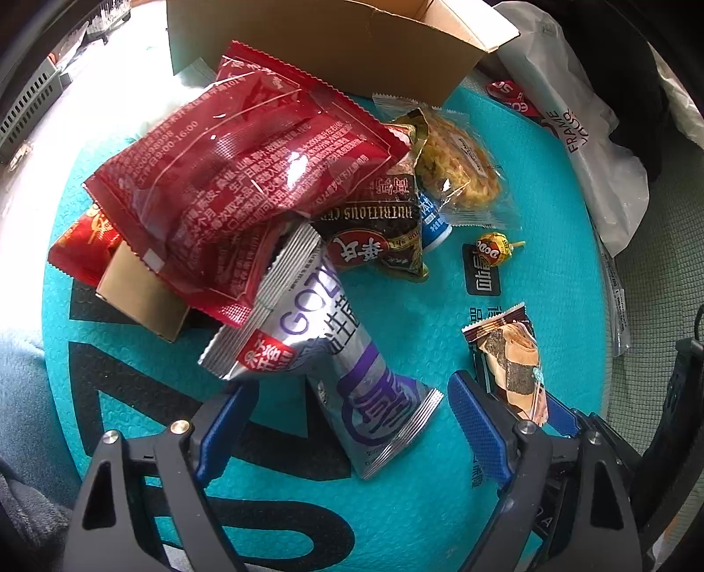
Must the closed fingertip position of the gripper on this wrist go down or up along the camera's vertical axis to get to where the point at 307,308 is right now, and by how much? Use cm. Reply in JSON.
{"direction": "up", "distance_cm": 3.1}

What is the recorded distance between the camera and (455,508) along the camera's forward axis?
145 millimetres

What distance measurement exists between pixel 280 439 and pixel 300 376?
36 mm

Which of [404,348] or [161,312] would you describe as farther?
[404,348]

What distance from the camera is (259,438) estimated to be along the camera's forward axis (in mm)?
121

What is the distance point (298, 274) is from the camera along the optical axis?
8.9cm

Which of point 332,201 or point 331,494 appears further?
point 331,494

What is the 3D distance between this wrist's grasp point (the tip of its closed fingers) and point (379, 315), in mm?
37

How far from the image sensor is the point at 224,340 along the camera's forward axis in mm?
80

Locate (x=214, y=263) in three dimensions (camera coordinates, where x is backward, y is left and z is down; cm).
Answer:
(-7.6, 4.3, -1.1)

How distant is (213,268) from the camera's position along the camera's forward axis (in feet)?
0.251

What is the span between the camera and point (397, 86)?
161mm

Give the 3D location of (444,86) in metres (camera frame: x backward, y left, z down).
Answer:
(-0.157, -0.074, -0.168)

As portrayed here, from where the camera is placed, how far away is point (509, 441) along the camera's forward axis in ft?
0.203

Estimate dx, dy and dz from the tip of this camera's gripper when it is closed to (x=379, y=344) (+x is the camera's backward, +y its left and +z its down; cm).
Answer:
(-2.0, -1.6, -0.9)

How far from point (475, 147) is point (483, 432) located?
196 millimetres

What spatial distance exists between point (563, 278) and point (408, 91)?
24.1 cm

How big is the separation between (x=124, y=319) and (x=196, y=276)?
3.23 inches

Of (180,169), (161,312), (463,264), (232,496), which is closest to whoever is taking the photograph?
(180,169)

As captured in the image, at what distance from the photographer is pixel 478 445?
0.251ft

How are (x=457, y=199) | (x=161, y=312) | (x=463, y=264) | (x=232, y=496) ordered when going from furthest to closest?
1. (x=463, y=264)
2. (x=457, y=199)
3. (x=232, y=496)
4. (x=161, y=312)

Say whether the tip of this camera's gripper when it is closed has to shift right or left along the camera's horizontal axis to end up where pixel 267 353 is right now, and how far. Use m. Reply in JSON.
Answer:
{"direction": "left", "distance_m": 0.027}

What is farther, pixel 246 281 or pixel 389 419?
pixel 389 419

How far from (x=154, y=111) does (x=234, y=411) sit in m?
0.169

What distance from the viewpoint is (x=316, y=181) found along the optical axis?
83 millimetres

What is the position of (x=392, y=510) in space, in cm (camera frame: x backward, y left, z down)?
(-13.1, -2.6, 13.6)
